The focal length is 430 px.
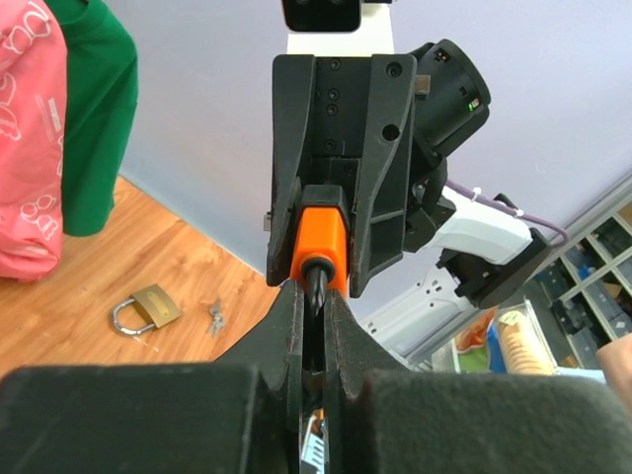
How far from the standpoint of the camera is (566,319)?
4.397 m

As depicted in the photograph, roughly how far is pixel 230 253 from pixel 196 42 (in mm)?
394

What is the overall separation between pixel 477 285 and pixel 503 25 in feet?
1.356

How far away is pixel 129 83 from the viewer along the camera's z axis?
45.6 cm

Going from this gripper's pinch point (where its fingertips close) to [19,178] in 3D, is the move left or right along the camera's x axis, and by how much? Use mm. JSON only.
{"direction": "left", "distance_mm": 282}

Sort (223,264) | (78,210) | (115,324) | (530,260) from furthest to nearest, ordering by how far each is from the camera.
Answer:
(223,264)
(115,324)
(78,210)
(530,260)

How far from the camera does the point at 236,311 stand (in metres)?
0.762

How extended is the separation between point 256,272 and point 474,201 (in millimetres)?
537

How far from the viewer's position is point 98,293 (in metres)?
0.617

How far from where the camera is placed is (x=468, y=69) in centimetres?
27.4

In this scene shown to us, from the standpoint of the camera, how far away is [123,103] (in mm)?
467

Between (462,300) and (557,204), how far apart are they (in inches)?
14.04

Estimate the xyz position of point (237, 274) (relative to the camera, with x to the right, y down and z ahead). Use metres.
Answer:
(-0.153, 0.072, 0.832)

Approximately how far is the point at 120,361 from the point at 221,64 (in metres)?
0.517

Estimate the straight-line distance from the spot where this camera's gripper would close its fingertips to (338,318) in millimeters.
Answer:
41

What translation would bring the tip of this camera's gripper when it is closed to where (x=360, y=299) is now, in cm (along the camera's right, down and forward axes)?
(9.9, 11.8, 78.9)

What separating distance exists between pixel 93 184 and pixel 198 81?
1.136 ft

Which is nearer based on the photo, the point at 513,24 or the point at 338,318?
the point at 338,318

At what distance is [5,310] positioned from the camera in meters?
0.521

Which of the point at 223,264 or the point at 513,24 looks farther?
the point at 223,264

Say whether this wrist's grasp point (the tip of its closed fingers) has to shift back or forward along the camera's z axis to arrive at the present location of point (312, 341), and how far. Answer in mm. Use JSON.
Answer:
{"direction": "back", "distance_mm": 28}

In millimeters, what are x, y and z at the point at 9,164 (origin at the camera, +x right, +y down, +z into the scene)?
(-277, -65, 382)

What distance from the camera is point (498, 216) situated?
450mm

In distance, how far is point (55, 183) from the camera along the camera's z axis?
0.456 m

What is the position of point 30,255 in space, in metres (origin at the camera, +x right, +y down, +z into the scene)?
(-0.330, 0.021, 0.487)

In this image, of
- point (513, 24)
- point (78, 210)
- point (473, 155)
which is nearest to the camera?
point (78, 210)

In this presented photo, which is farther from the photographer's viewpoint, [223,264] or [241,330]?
[223,264]
